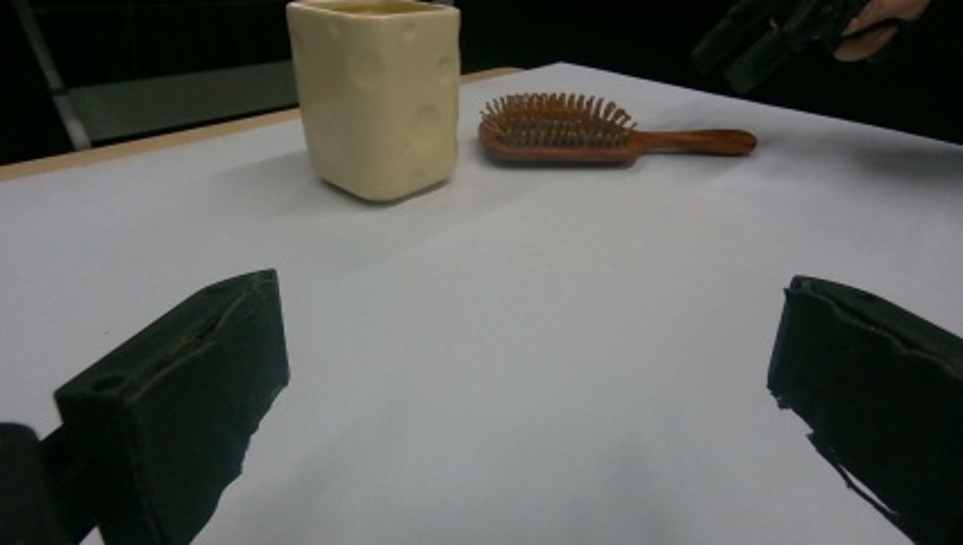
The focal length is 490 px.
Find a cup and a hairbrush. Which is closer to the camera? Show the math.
Cup: pixel (375, 57), depth: about 26.6 cm
Hairbrush: pixel (539, 128), depth: about 38.8 cm
Depths: 26.6 < 38.8
Closer: cup
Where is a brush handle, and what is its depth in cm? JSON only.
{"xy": [709, 141], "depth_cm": 41.7}
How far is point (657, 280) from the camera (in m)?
0.26
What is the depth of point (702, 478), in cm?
16.6
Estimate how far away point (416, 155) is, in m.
0.31
